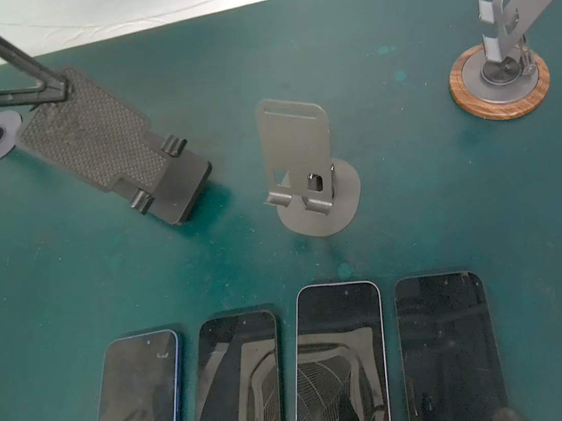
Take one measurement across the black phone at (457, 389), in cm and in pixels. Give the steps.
True size ≈ 7.0 cm
Edge pixels: (407, 396), (504, 384)
Size in pixels = √((504 − 407)² + (396 − 384)²) = 98 px
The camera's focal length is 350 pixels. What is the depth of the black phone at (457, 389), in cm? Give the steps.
Distance from the camera = focal length × true size ÷ size in pixels = 350 × 7.0 ÷ 98 = 25.0 cm
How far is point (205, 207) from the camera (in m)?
0.365
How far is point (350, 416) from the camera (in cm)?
26.1
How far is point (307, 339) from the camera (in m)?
0.289
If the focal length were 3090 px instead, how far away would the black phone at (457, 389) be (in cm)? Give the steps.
Distance from the camera = focal length × true size ÷ size in pixels = 3090 × 7.0 ÷ 98 = 220.7 cm
